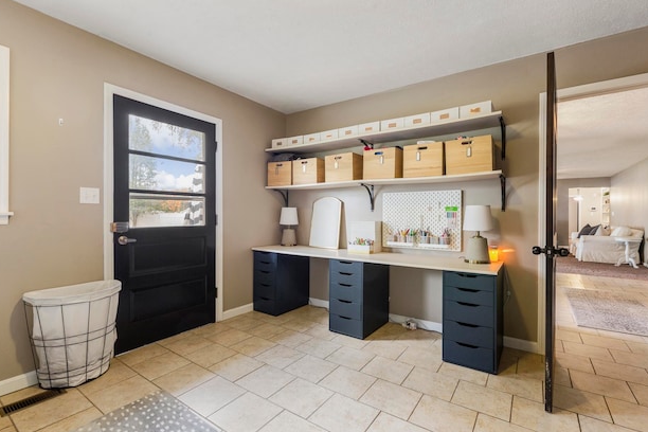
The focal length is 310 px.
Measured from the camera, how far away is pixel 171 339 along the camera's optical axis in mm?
2833

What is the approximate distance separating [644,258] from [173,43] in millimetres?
10171

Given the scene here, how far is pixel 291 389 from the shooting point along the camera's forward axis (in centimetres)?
204

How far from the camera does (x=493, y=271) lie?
222 cm

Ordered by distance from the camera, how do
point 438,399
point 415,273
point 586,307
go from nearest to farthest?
point 438,399, point 415,273, point 586,307

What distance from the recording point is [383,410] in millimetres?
1825

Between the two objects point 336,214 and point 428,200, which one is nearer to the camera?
point 428,200

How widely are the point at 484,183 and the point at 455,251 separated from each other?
0.69 m

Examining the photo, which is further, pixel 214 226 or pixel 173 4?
pixel 214 226

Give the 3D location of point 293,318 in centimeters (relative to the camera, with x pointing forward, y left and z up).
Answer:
(343, 34, -115)

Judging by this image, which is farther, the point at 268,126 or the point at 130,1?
the point at 268,126

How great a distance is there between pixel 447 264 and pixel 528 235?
2.54 feet

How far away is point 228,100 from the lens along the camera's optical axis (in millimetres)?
3404

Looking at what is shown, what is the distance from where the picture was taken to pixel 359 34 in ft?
7.69

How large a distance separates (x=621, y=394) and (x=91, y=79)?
4.35m

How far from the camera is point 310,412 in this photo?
5.93ft

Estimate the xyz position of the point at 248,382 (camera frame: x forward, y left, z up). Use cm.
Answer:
(212, 53, -116)

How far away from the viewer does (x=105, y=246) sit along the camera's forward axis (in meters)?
2.44

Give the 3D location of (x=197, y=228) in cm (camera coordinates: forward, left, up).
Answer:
(311, 129, -12)

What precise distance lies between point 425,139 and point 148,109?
2.63 meters

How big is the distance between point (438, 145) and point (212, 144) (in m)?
2.28

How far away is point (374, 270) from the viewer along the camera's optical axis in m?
3.01

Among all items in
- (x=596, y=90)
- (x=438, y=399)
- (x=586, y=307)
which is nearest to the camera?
(x=438, y=399)
